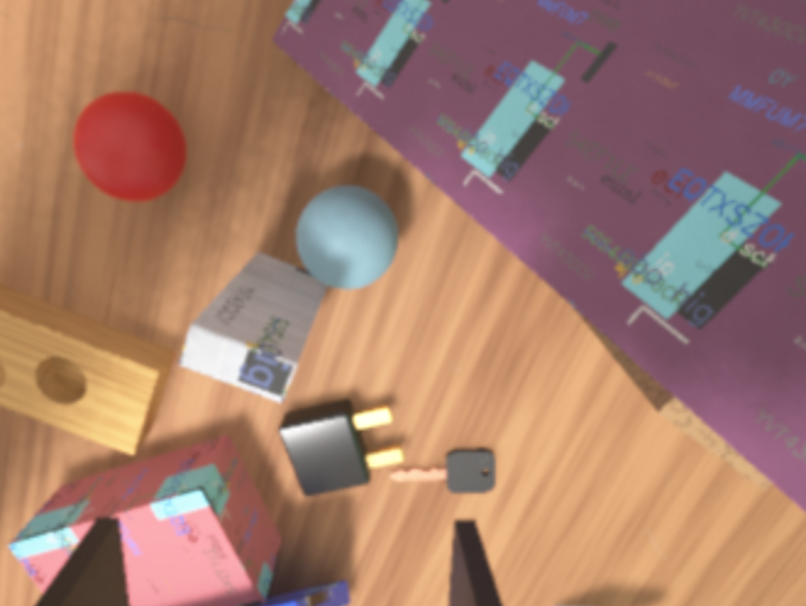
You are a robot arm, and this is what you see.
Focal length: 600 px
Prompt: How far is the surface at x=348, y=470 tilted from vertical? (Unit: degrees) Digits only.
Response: 89

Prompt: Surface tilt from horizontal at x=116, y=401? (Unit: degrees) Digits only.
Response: 0

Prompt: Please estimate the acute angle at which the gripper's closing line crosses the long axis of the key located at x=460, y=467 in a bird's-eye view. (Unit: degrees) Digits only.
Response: 6

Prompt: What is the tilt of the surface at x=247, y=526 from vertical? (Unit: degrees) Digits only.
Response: 0

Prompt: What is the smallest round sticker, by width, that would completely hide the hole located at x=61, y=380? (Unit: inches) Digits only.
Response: 0.9

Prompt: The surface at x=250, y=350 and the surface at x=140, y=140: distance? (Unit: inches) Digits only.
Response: 3.5

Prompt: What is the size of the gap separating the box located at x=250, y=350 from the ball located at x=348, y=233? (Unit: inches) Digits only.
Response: 0.2

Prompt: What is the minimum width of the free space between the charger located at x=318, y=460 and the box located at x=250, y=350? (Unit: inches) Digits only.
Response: 1.8

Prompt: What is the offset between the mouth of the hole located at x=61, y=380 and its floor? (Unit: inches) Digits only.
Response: 0.6

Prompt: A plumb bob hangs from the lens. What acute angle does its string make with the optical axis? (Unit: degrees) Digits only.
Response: 19

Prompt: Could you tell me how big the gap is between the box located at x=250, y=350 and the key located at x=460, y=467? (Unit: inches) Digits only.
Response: 3.6

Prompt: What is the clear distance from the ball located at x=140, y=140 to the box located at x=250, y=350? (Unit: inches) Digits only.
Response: 1.6

